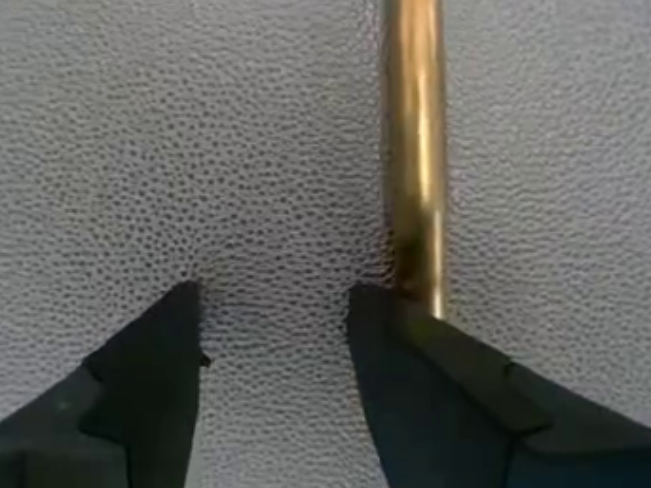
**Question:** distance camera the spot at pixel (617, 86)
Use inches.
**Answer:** The image puts the spot at pixel (617, 86) at a depth of 4.6 in.

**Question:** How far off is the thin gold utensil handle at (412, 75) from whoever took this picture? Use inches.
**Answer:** The distance between the lens and the thin gold utensil handle at (412, 75) is 4.3 in.

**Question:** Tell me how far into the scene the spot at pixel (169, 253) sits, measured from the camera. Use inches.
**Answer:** The spot at pixel (169, 253) is at a depth of 4.5 in.

